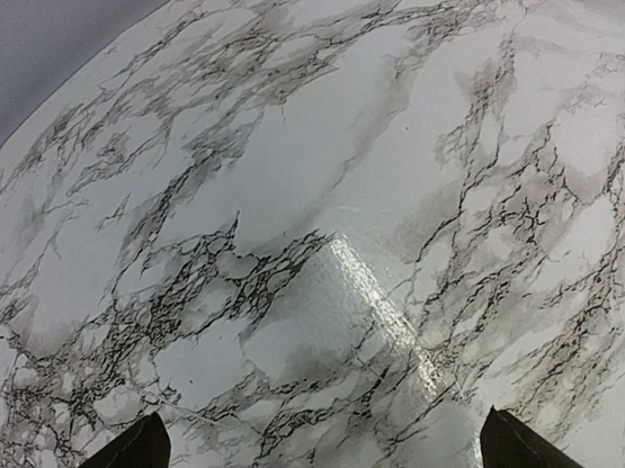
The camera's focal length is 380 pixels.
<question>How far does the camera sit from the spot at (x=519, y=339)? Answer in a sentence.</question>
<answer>Along the camera's viewing axis, the spot at (x=519, y=339) is 16.1 cm out.</answer>
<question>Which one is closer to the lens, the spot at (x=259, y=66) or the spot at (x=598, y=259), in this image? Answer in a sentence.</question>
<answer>Of the spot at (x=259, y=66) and the spot at (x=598, y=259), nearest the camera position is the spot at (x=598, y=259).</answer>
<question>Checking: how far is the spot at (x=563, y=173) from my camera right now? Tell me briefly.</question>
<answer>The depth at the spot at (x=563, y=173) is 18.2 cm.</answer>
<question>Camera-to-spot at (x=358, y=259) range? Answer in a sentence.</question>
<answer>From the look of it, the spot at (x=358, y=259) is 19.3 cm from the camera.</answer>
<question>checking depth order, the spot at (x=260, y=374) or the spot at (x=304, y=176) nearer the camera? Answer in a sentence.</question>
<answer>Looking at the spot at (x=260, y=374) and the spot at (x=304, y=176), the camera sits closer to the spot at (x=260, y=374).</answer>
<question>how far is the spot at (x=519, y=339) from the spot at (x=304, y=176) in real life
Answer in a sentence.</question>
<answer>The distance of the spot at (x=304, y=176) from the spot at (x=519, y=339) is about 14.6 cm.</answer>
